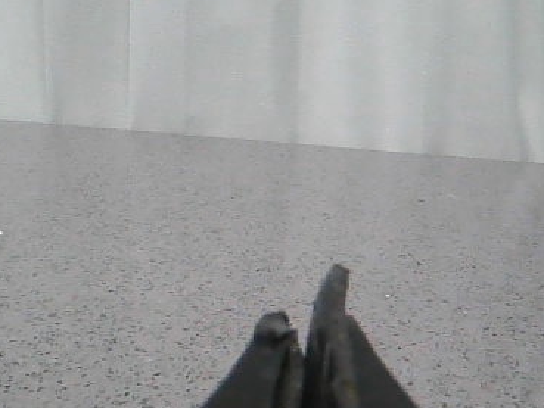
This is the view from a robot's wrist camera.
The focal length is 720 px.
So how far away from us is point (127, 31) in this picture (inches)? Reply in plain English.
Maybe 30.1 in.
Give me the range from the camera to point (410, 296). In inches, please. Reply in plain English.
Maybe 16.4 in.
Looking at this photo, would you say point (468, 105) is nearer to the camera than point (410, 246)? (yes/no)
no
